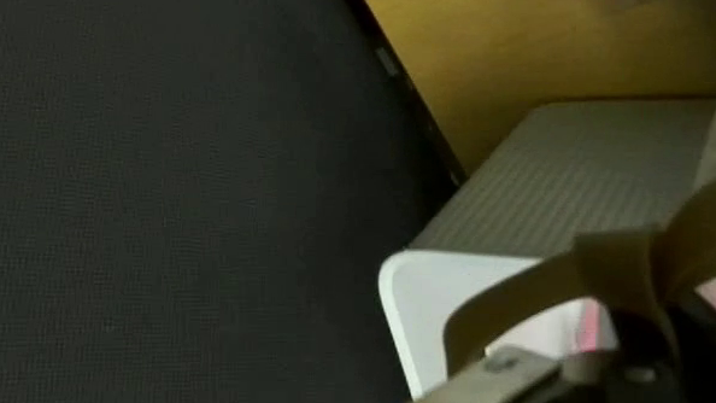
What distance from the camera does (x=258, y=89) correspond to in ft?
1.628

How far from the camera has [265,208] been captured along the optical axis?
1.592 feet

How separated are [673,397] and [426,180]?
0.447 metres

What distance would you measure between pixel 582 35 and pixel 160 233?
23.0cm

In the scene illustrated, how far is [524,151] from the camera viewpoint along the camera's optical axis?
16.64 inches

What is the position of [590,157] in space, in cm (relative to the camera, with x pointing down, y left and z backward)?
(-2.1, -10.6, -39.7)

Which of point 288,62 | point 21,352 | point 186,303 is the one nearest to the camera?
point 21,352

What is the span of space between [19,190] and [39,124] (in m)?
0.032

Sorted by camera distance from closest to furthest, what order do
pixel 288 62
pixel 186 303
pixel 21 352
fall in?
pixel 21 352, pixel 186 303, pixel 288 62

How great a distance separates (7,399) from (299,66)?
23.2 centimetres

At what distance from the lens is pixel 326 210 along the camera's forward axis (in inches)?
20.15

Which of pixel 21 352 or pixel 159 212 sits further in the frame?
pixel 159 212

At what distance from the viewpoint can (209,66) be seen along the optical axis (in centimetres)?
48.2

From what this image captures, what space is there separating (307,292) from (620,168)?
0.634 feet

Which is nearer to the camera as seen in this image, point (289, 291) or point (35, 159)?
point (35, 159)

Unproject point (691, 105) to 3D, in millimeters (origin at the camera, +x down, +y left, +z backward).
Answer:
(-48, -164, -420)

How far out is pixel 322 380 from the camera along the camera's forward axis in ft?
1.604

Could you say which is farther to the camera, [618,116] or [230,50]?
[230,50]

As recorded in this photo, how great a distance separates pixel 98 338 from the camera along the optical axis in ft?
1.353

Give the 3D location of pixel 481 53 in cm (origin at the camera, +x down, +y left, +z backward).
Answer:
(-8.0, -6.8, -48.2)

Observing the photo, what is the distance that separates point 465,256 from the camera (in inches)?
13.66

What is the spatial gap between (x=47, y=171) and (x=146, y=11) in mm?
100

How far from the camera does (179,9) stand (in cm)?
47.9
